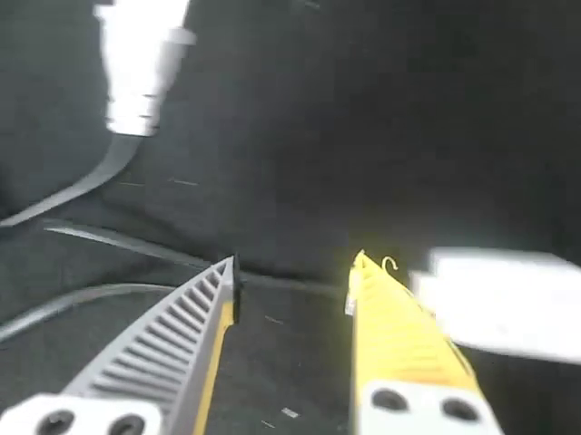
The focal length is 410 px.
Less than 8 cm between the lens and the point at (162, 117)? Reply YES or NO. NO
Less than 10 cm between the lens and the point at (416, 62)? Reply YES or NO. NO
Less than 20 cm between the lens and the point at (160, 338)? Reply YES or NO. YES
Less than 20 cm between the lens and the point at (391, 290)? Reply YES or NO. YES
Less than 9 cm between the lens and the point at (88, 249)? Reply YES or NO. NO
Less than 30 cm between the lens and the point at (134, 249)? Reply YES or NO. YES
